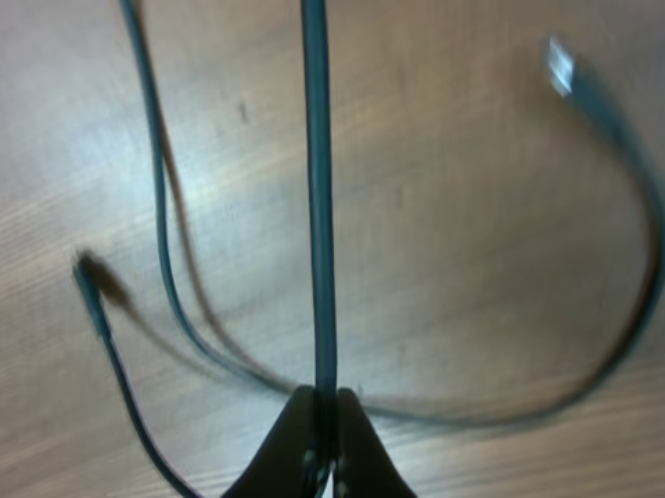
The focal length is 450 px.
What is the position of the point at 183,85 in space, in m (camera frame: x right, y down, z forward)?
(-0.060, -0.066, 0.181)

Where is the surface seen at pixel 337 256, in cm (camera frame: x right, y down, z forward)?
(0.2, 0.3, 19.0)

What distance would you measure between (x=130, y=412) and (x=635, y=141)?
0.838ft

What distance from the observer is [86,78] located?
0.186 m

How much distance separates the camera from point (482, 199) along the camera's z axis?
0.175m

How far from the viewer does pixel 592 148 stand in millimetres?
164

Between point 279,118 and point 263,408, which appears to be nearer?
point 279,118

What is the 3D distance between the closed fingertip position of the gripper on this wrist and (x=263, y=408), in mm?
132

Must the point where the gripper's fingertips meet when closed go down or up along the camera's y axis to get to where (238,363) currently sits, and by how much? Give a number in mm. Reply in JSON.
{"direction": "down", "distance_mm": 20}

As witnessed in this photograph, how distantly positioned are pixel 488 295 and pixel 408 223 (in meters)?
0.045

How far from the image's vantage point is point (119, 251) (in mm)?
206

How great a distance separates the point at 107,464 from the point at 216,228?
15.2cm

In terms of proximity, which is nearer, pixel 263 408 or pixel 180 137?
pixel 180 137

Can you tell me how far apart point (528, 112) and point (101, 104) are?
171 millimetres

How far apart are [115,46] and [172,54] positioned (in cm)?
2.5

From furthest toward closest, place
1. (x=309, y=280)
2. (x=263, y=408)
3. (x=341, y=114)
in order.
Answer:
(x=263, y=408) > (x=309, y=280) > (x=341, y=114)

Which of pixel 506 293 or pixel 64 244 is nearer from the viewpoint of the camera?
pixel 506 293

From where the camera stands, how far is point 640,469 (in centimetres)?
19.4

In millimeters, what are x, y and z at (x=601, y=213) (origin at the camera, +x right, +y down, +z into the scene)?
(102, -13, 169)

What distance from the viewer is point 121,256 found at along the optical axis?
0.676 ft

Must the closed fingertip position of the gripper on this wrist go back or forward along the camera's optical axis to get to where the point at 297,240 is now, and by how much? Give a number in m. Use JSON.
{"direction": "forward", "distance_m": 0.096}

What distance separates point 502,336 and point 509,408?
0.035 metres

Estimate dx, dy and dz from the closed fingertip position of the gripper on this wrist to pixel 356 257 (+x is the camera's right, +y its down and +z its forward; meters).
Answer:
(0.012, -0.030, 0.094)

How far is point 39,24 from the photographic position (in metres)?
0.183

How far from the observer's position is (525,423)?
19.7cm

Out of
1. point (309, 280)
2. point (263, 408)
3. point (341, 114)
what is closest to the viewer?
point (341, 114)

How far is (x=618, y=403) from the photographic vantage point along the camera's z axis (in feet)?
0.616
